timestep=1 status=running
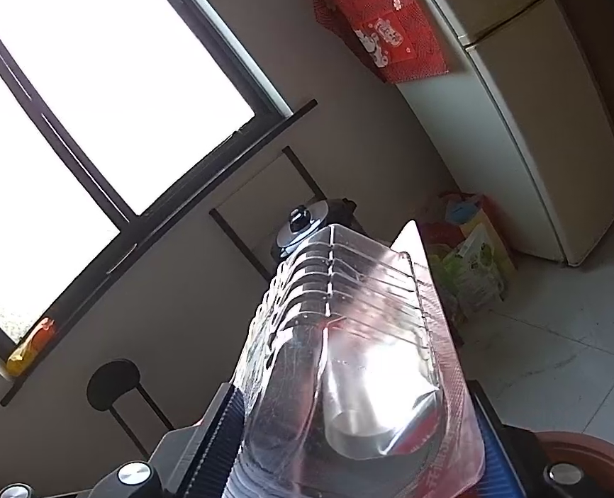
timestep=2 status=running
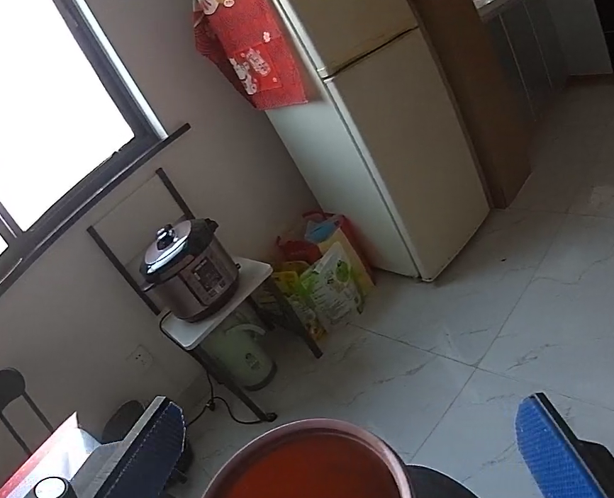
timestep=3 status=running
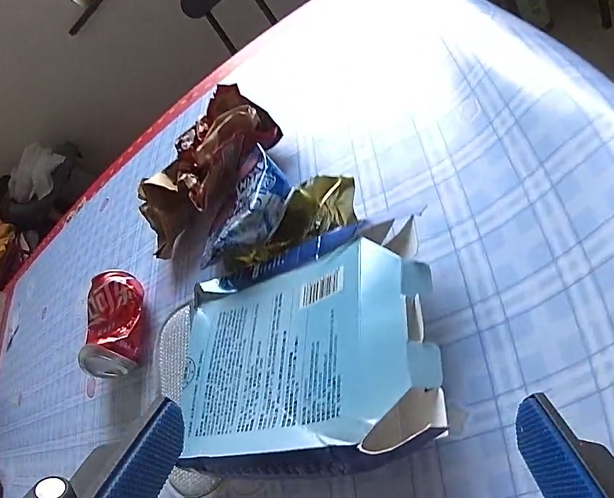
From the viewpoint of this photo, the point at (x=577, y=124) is 0.2 metres away.
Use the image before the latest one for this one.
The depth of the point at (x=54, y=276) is 1.4 metres.
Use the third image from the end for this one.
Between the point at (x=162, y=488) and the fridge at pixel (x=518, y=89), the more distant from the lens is the fridge at pixel (x=518, y=89).
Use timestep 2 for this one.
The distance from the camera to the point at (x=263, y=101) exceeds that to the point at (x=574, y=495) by 1.5 metres.
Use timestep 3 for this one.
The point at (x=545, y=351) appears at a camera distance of 0.2 metres.
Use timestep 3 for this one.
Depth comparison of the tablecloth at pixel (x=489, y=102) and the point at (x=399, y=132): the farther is the point at (x=399, y=132).
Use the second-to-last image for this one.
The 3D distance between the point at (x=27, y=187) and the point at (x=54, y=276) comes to 0.4 metres.
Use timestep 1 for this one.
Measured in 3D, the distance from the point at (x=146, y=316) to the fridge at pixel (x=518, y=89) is 1.4 metres.
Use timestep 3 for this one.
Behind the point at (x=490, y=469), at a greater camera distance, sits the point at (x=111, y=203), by 0.5 metres.
